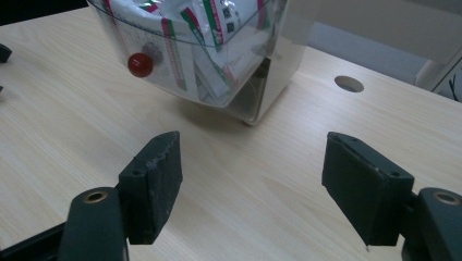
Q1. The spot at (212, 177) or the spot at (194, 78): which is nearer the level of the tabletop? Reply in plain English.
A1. It's the spot at (212, 177).

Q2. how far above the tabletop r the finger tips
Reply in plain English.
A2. The tips are 12 cm up.

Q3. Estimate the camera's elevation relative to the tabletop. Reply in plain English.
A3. The camera is at 21 cm.

